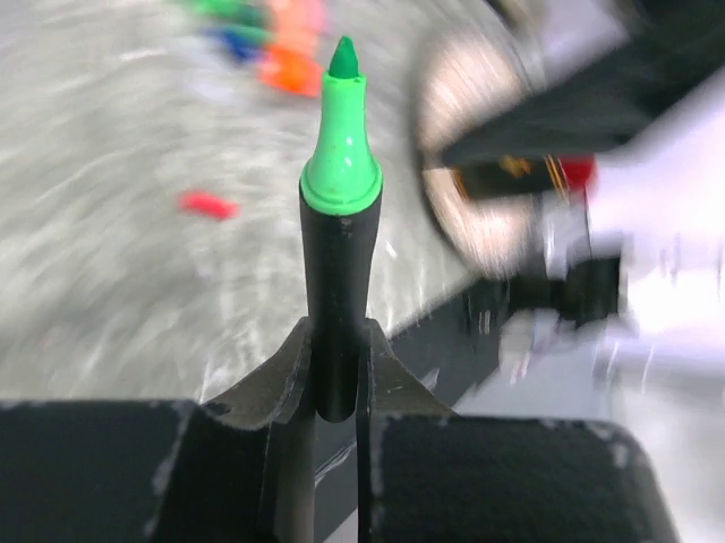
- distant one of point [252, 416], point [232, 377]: point [232, 377]
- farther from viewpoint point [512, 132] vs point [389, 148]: point [389, 148]
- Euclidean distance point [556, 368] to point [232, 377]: 53 cm
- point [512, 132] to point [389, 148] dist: 27 cm
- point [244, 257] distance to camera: 31 cm
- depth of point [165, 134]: 27 cm
